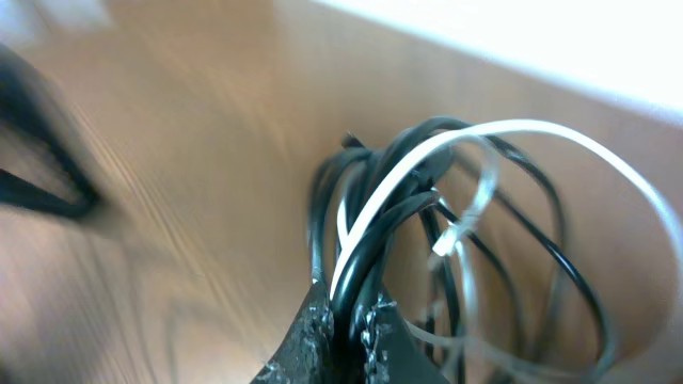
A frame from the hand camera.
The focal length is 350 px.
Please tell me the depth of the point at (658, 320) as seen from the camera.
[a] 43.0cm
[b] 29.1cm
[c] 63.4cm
b
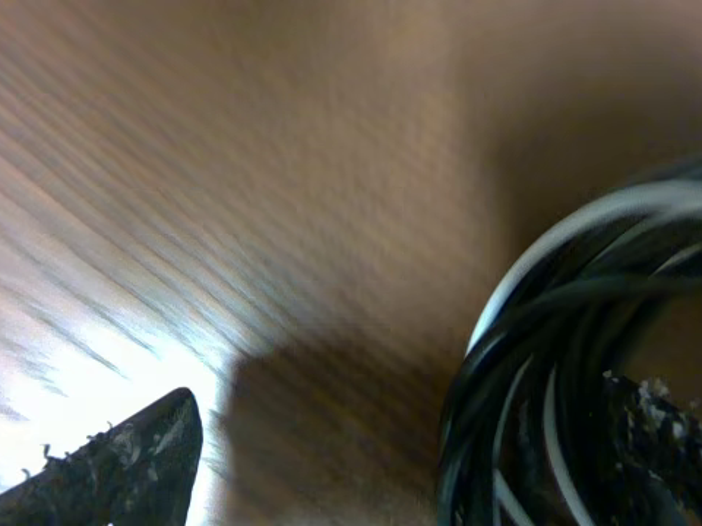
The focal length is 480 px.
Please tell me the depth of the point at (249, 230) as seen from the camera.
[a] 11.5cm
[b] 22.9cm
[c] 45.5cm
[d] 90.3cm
a
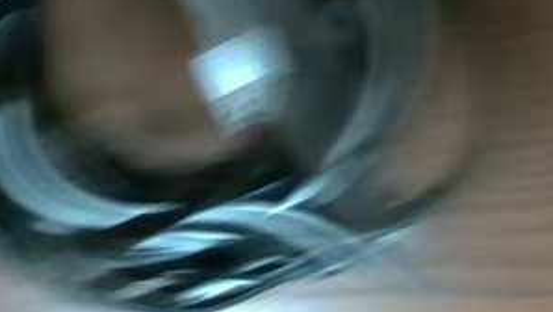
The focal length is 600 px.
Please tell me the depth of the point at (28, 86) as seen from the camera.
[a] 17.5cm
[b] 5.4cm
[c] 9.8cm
a
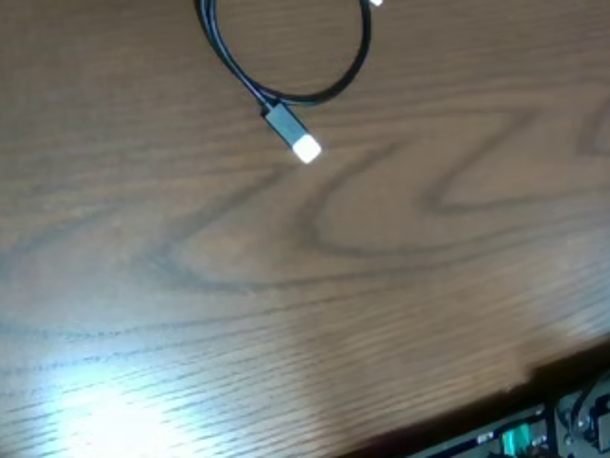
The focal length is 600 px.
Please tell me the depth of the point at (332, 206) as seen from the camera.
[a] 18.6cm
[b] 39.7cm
b
